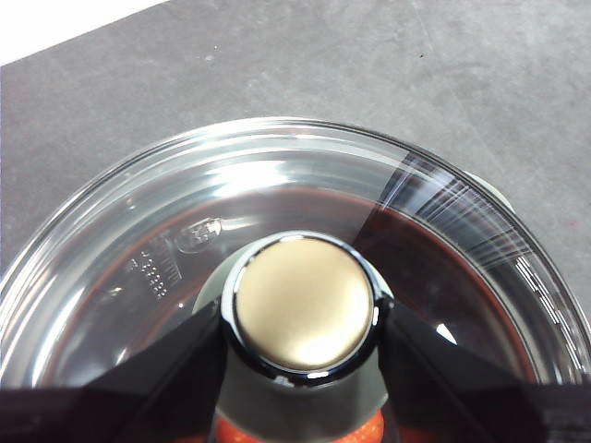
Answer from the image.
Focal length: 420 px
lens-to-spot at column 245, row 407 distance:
11.3 centimeters.
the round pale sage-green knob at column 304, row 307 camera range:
10.9 centimeters.
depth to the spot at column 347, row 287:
11.3 centimeters.
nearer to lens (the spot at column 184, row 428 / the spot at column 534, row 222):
The spot at column 184, row 428.
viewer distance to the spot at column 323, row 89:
47.2 centimeters.
